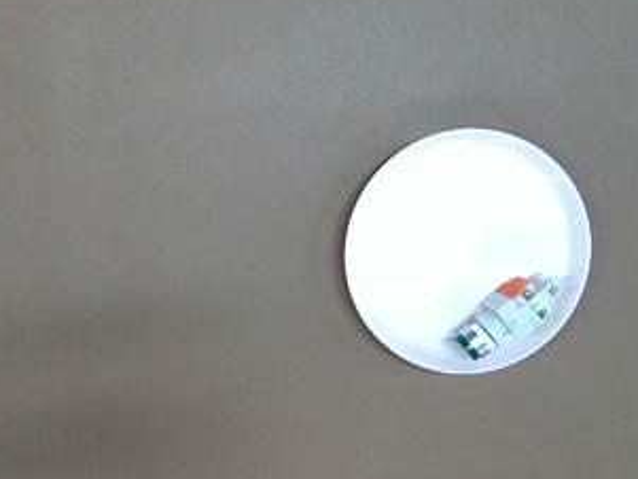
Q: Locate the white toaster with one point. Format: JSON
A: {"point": null}
Q: Tell me the distance from the camera to the spot at pixel (x=94, y=431). Give it in centimetres. A rough figure will do. Format: JSON
A: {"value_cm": 63}
Q: What is the depth value of the spot at pixel (x=424, y=327) (centimetres)? A rough figure will do. Format: JSON
A: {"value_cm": 65}
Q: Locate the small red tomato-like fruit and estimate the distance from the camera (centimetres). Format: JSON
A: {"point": null, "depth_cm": null}
Q: Say the depth of the white plate at (x=420, y=223). Give it in centimetres. A rough figure will do. Format: JSON
A: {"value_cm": 64}
